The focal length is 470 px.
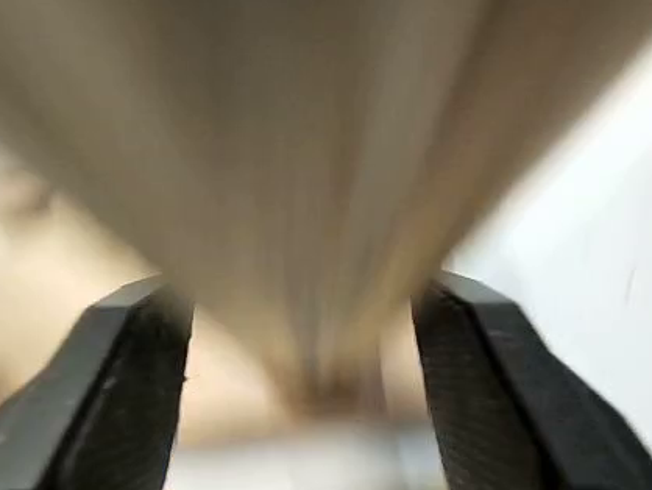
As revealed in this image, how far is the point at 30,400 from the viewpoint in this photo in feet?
0.19

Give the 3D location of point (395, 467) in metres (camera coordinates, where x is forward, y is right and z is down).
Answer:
(0.154, 0.022, 0.071)

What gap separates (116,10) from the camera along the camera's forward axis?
0.178 ft

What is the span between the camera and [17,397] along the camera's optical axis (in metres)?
0.06

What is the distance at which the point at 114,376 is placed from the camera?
0.201ft

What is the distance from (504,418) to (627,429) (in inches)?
0.58

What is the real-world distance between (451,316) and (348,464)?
0.336 ft

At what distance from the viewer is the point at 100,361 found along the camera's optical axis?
0.204 ft

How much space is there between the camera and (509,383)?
64mm

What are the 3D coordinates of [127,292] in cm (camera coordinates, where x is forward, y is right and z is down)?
(7.4, -3.2, 0.8)

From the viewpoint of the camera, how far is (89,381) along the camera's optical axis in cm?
6.0

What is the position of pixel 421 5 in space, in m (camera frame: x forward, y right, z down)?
(0.054, 0.010, -0.026)

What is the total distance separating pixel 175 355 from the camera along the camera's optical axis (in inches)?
3.22

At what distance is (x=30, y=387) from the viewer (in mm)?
61
